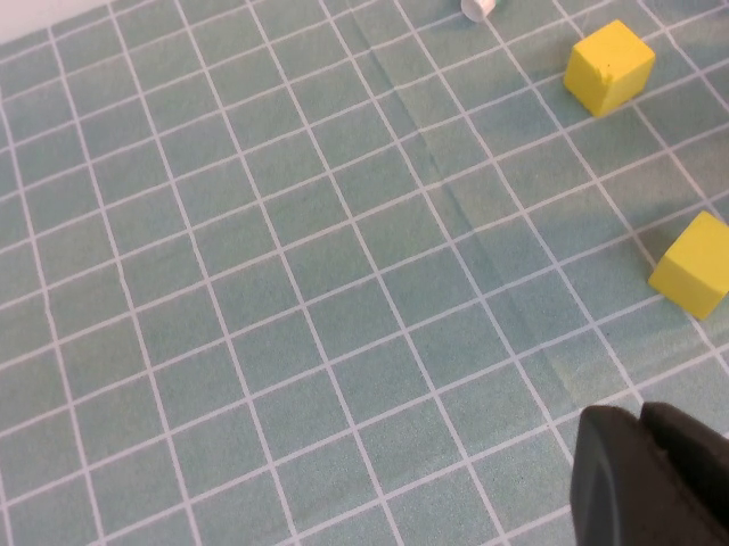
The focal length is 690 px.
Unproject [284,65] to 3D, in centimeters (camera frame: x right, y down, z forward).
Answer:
(-5.8, -15.3, 49.3)

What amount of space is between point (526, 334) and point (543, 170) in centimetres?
11.0

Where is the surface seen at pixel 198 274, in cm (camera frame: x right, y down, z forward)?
(-10.4, -0.4, 43.0)

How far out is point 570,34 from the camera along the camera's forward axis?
475 millimetres

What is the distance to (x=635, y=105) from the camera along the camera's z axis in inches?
17.48

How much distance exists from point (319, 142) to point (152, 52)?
0.509 ft

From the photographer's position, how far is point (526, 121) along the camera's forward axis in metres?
0.448

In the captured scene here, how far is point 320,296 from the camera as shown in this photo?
41.3 cm

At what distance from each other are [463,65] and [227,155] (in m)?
0.171

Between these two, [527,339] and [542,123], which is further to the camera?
[542,123]

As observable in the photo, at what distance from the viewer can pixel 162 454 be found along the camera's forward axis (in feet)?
1.262

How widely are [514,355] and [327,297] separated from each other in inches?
4.46

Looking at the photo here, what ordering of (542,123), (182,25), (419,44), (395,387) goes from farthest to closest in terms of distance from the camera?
(182,25), (419,44), (542,123), (395,387)

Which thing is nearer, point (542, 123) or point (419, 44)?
point (542, 123)

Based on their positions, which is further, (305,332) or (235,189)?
(235,189)

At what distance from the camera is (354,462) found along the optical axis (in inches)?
14.57

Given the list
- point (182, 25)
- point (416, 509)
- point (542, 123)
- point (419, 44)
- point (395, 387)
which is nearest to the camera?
point (416, 509)

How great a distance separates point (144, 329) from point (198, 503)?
110 mm

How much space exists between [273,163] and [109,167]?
0.114 metres

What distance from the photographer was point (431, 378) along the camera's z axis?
384 millimetres

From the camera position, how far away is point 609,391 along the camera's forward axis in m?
0.370

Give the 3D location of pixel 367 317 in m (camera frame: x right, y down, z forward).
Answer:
(0.001, 0.022, 0.404)

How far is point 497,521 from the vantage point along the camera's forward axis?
350 millimetres
